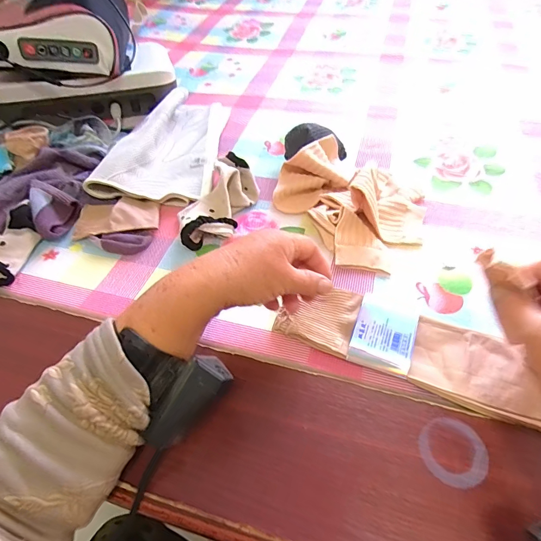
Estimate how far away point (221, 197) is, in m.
0.467
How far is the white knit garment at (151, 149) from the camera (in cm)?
59.8
